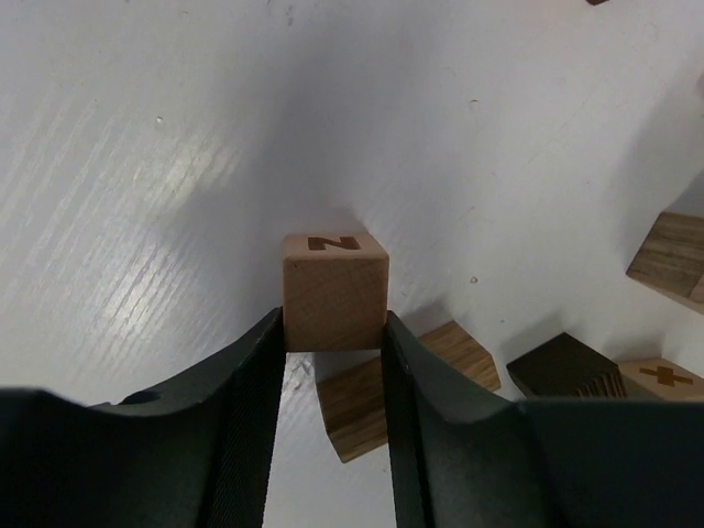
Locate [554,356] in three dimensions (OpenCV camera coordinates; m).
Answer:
(0.081, 0.036, 0.169)

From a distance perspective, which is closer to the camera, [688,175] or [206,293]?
[206,293]

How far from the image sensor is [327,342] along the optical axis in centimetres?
13.0

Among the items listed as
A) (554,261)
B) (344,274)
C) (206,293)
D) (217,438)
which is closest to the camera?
(217,438)

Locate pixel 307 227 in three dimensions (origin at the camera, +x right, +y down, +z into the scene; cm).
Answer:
(-1.5, -1.3, 14.7)

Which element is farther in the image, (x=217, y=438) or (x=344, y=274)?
(x=344, y=274)

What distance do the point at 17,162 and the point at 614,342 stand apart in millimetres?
231

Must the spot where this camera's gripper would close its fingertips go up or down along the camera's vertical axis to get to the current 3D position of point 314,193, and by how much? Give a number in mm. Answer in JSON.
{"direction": "up", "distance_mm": 42}

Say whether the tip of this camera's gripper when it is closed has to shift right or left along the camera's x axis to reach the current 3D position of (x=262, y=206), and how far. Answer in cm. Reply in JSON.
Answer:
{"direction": "left", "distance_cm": 2.3}

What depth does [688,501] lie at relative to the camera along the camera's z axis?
0.030m

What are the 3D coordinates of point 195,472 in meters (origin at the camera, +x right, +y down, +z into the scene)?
(-0.023, 0.031, 0.063)

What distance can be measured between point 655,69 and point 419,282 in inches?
4.56

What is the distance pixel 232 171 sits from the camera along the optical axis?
0.451 feet

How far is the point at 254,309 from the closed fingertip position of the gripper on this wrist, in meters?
0.028

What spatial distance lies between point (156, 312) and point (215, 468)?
8.6 centimetres

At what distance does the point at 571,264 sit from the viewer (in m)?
0.171

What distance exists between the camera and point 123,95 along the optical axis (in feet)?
0.414

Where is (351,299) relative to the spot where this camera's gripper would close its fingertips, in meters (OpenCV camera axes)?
(0.006, -0.008, -0.022)

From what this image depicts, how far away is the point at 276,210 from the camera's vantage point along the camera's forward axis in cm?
14.4

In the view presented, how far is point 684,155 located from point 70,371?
0.241 metres

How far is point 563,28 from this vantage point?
0.478 ft

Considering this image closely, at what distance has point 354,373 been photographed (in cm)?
16.1

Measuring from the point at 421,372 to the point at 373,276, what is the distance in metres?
0.040

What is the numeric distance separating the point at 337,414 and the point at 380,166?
0.085 metres

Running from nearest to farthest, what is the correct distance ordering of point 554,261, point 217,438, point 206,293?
point 217,438
point 206,293
point 554,261

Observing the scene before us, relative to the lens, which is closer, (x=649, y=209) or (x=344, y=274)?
(x=344, y=274)

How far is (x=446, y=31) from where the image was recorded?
139 millimetres
